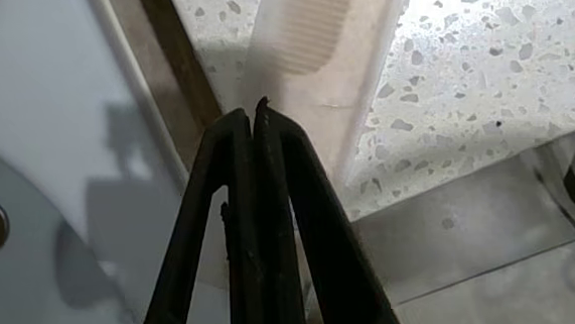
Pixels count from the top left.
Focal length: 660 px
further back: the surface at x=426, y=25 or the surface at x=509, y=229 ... the surface at x=509, y=229
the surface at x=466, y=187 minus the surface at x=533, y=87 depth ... 35.3 inches
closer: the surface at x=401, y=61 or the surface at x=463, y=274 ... the surface at x=401, y=61
